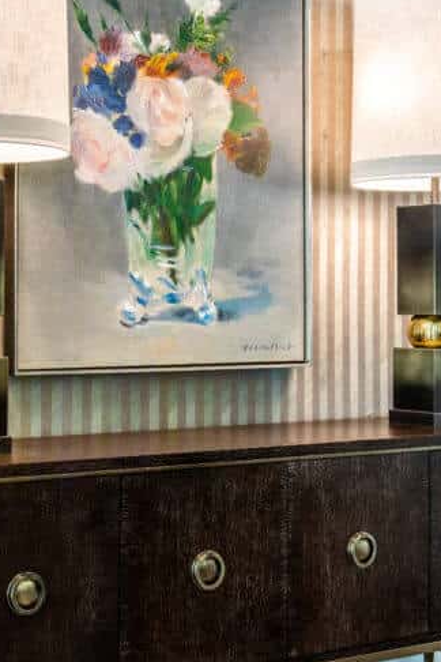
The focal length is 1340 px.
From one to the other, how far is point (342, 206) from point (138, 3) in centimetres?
78

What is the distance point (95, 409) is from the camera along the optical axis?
295cm

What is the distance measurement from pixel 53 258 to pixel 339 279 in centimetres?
86

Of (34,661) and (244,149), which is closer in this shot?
(34,661)

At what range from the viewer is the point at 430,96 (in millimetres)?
3020

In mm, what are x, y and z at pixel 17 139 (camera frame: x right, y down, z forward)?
(-357, -335, 2333)

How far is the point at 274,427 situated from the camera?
124 inches

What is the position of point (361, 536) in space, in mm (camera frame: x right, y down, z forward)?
(293, 425, 2815)

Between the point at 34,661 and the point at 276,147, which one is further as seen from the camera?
the point at 276,147

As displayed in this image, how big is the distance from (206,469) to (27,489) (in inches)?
15.2

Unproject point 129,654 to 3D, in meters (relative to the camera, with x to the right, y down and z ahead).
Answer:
(-0.17, 0.59, 2.49)

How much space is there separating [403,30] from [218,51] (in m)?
0.43

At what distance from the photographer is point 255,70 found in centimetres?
316

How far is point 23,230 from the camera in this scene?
280cm

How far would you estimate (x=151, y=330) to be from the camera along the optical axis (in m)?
2.99

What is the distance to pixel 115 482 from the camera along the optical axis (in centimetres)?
246

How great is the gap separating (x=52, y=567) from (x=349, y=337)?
4.17ft

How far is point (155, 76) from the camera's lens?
2.98 meters

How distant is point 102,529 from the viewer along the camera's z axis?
2444 millimetres

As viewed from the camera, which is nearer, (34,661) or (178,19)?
(34,661)

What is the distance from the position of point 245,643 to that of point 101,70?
1245mm
